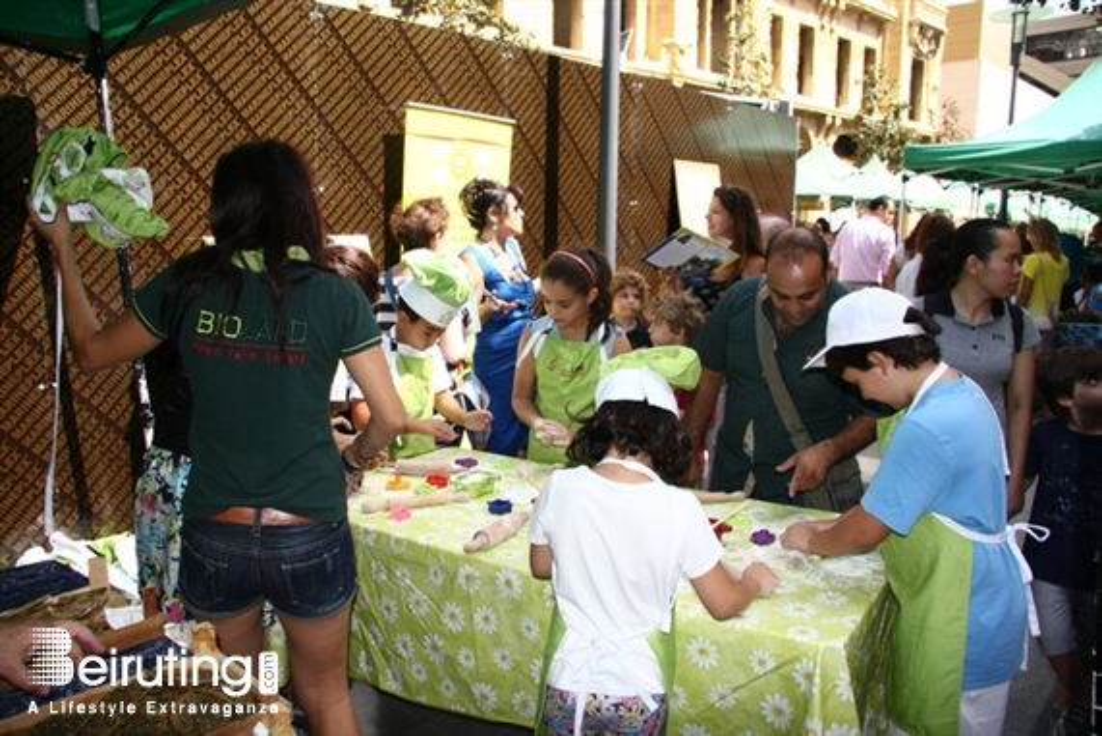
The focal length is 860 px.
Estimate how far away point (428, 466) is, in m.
3.28
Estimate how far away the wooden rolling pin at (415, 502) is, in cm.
288.3
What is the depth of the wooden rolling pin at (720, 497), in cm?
299.7
